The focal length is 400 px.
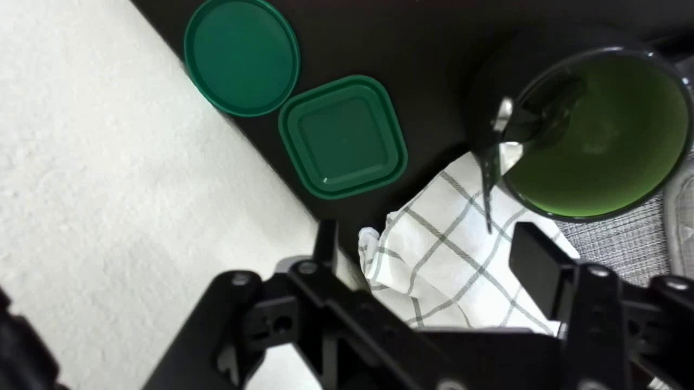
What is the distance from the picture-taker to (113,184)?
0.644 feet

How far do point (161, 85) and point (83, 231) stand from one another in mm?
136

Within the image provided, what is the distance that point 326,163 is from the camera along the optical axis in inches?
12.71

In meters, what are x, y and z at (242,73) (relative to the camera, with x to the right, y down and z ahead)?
(-0.082, -0.094, 0.302)

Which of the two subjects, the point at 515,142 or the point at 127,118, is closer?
the point at 515,142

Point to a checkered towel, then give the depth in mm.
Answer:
[450,254], 294 mm

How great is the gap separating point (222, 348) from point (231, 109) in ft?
0.837

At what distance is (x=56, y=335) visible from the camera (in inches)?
5.70

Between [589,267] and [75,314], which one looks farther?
[75,314]

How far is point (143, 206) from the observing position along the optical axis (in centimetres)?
20.4

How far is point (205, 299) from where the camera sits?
0.103 m

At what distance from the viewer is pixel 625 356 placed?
78 mm

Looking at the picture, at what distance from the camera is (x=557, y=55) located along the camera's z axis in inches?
7.26

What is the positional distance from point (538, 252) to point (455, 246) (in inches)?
5.98

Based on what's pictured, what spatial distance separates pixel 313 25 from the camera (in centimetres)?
28.5

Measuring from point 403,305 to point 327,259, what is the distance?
215 mm

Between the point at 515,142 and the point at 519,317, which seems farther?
the point at 519,317

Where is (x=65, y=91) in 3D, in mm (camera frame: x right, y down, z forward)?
(-144, -53, 201)
